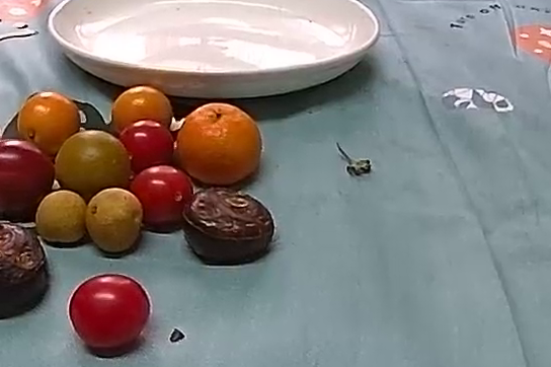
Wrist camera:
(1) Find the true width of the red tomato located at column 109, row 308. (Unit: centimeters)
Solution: 3.1 centimeters
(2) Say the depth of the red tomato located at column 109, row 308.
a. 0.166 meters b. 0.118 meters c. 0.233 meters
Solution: c. 0.233 meters
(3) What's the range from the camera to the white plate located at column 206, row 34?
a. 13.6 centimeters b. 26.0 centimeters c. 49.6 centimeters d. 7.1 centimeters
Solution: c. 49.6 centimeters
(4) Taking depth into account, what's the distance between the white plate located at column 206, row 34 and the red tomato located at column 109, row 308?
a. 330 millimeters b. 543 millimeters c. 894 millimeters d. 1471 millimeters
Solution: a. 330 millimeters
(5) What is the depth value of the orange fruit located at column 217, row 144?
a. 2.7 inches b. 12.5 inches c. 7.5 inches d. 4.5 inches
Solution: b. 12.5 inches
